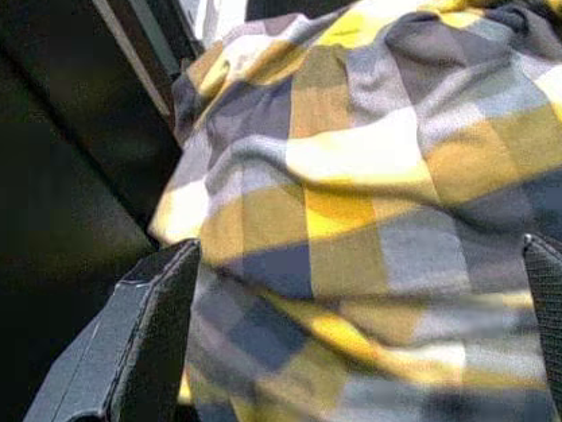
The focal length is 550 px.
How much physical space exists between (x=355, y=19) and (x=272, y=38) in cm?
5.5

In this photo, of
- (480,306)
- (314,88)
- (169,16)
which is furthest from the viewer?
(169,16)

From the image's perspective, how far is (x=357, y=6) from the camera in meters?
0.320

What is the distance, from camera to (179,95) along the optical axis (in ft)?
1.241

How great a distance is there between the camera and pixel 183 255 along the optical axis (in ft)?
0.346

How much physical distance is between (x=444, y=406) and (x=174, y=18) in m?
0.935

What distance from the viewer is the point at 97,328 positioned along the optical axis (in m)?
0.081

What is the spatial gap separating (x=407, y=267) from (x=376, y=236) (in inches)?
0.73

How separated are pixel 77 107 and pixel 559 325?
26.1 centimetres

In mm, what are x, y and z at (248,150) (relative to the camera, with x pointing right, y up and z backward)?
(-16, 30, -275)

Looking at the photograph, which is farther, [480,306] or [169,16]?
[169,16]

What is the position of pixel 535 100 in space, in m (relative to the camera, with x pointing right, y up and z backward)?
(0.111, 0.048, -0.235)

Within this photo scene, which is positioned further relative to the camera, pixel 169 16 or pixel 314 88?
pixel 169 16

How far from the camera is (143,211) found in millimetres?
347

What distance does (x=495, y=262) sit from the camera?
0.221 m

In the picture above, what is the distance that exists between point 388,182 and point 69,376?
18.3cm

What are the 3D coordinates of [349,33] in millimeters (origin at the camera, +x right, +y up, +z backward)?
(39, 100, -304)

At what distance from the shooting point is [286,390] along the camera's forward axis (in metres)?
0.237

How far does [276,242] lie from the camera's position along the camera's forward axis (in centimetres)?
25.2

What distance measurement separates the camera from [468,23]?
0.278 m

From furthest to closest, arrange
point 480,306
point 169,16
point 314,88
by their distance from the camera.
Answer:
point 169,16 → point 314,88 → point 480,306

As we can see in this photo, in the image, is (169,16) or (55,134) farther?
(169,16)

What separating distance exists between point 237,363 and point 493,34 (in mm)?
205
